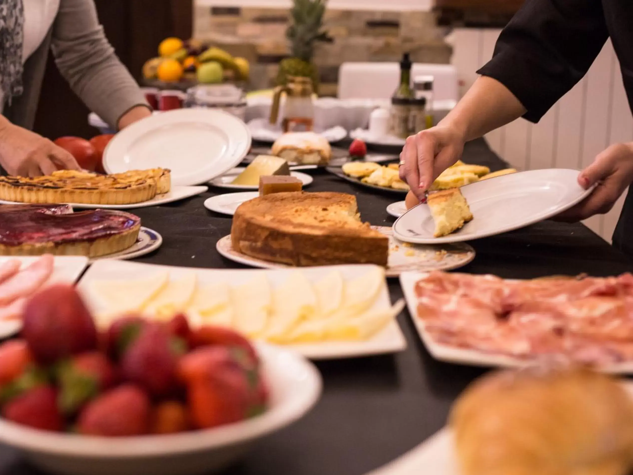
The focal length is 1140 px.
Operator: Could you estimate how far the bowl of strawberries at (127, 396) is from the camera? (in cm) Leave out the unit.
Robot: 69.2
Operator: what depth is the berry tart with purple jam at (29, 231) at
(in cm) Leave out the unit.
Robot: 116.5
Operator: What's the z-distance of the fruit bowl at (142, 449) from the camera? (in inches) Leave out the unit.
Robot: 26.8
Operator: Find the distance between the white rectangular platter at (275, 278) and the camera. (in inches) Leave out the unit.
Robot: 40.0
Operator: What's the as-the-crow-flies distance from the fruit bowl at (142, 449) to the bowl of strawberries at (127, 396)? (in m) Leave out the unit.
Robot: 0.035
